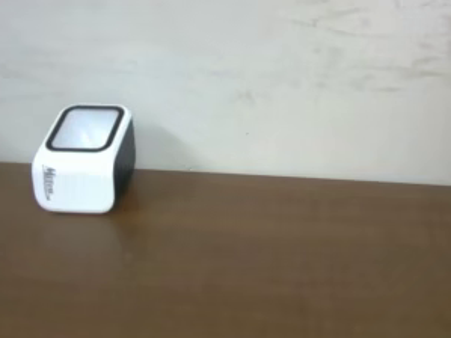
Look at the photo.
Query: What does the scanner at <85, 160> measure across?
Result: 11.4 cm.
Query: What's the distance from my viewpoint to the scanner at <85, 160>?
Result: 51.9 cm.
